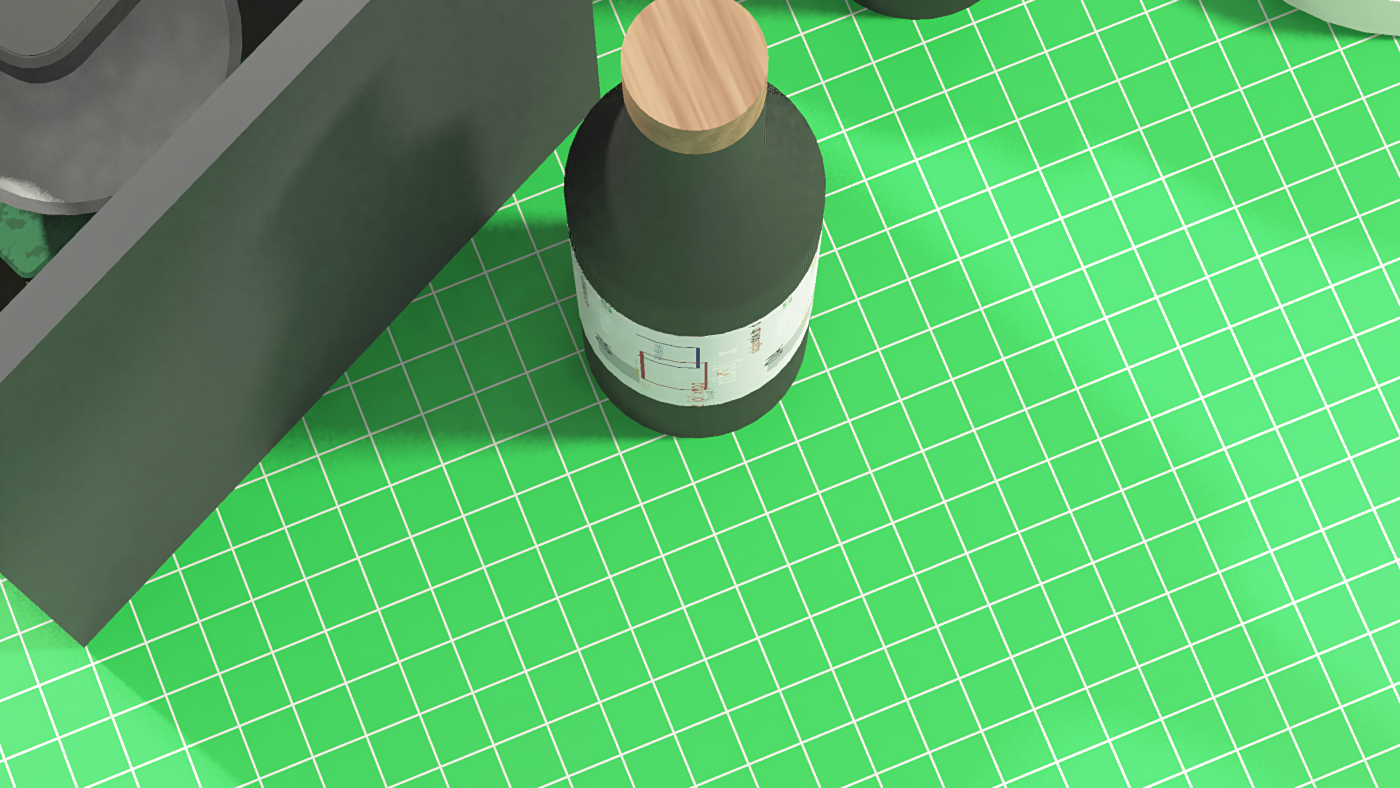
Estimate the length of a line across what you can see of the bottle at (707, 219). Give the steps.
Physical span ≈ 5.8 cm
Endpoints: (567, 219), (822, 219)
Span in pixels = 822 − 567 = 255 px
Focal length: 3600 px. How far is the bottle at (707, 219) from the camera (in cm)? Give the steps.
Depth = focal length × physical span / span in pixels = 3600 × 5.8 / 255 = 81.9 cm
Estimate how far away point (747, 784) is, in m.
0.929
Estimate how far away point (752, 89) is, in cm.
72.9
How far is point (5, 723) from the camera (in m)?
0.933
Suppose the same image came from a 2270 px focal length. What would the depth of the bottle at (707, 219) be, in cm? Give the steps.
Depth = focal length × physical span / span in pixels = 2270 × 5.8 / 255 = 51.6 cm
